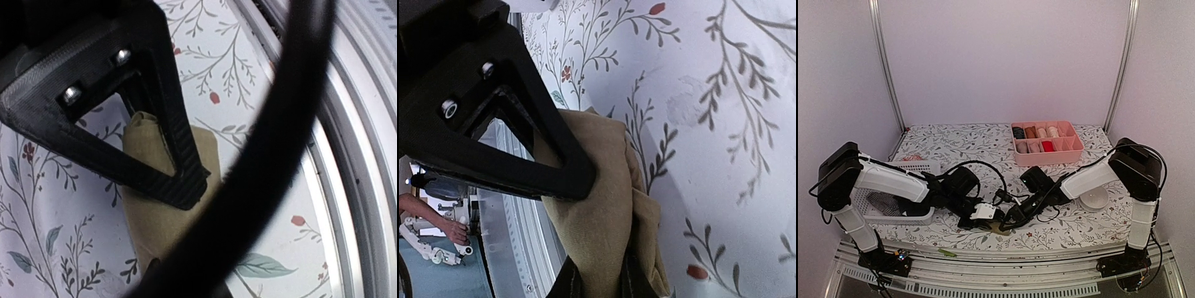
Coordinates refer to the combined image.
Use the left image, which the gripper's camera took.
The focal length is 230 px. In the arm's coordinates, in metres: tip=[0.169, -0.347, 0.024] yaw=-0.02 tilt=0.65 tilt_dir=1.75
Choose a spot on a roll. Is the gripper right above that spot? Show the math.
Roll: at (146, 220)
Going straight down, the gripper lands at: (189, 255)
Gap right in the image ≈ -0.013 m
Gap up in the image ≈ 0.023 m
Image right, in the arm's axes = (cos(yaw), sin(yaw)) = (cos(-0.02), sin(-0.02)) = (1.000, -0.020)
Image up, in the arm's axes = (-sin(yaw), cos(yaw)) = (0.020, 1.000)
Move = gap right · image right + gap up · image up = -0.013 · (1.000, -0.020) + 0.023 · (0.020, 1.000) = (-0.013, 0.023) m
Goal = tip + move = (0.169, -0.347) + (-0.013, 0.023) = (0.156, -0.324) m
Distance to move = √((-0.013)² + 0.023²) = 0.026 m
Lined up (within 0.02 m)? 0.026 ≥ 0.02, so no
